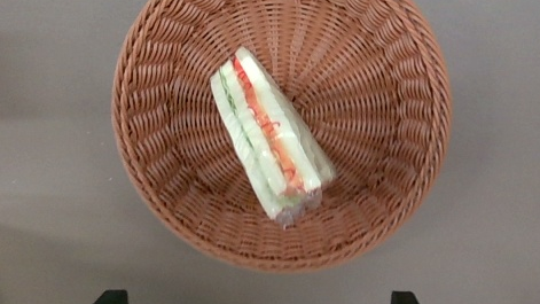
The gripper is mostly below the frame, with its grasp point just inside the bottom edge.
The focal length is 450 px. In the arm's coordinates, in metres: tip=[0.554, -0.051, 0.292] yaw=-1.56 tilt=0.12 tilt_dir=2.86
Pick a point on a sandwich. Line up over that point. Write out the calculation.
Sandwich: at (271, 135)
Where the gripper would land: (286, 159)
Offset right in the image: about -0.012 m
Offset up in the image: about 0.015 m
Image right, in the arm's axes = (cos(yaw), sin(yaw)) = (cos(-1.56), sin(-1.56)) = (0.011, -1.000)
Image up, in the arm's axes = (-sin(yaw), cos(yaw)) = (1.000, 0.011)
Move = offset right * image right + offset up * image up = -0.012 * (0.011, -1.000) + 0.015 * (1.000, 0.011) = (0.015, 0.012) m
Goal = tip + move = (0.554, -0.051) + (0.015, 0.012) = (0.569, -0.039) m
Distance to move = sqrt(0.015^2 + 0.012^2) = 0.019 m
Lined up before the move (within 0.02 m)? 0.019 < 0.02, so yes
